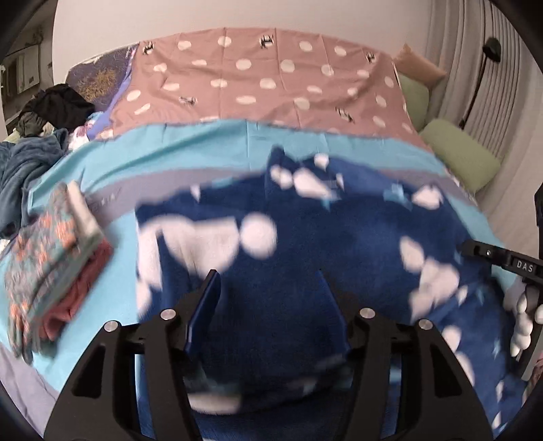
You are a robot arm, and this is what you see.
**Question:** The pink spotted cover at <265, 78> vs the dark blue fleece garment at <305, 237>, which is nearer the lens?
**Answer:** dark blue fleece garment

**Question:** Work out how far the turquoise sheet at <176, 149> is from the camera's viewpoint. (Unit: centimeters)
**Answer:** 45.9

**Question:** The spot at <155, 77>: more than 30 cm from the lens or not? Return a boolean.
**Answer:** True

